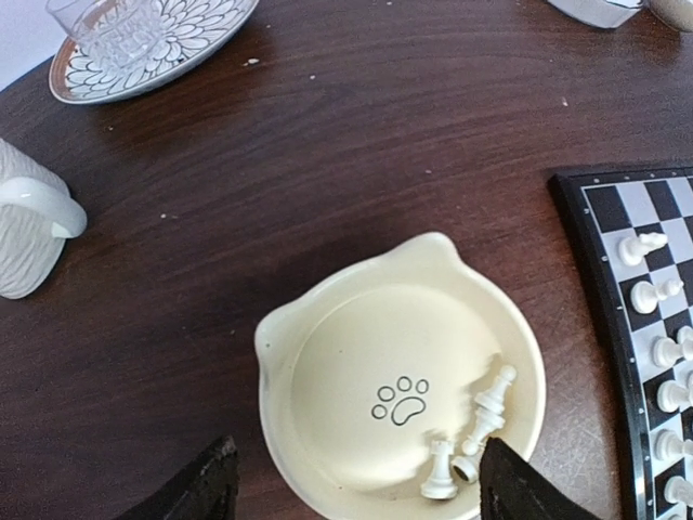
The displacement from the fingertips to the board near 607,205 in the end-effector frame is 16.0 cm right, 4.5 cm up and 13.4 cm forward.
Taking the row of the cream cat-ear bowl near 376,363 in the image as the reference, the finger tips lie below it.
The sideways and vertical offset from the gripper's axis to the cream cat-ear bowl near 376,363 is 0.8 cm right and 2.7 cm down.
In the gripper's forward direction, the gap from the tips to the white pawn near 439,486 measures 2.8 cm.
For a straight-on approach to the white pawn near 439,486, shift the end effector 3.6 cm right and 6.3 cm down.
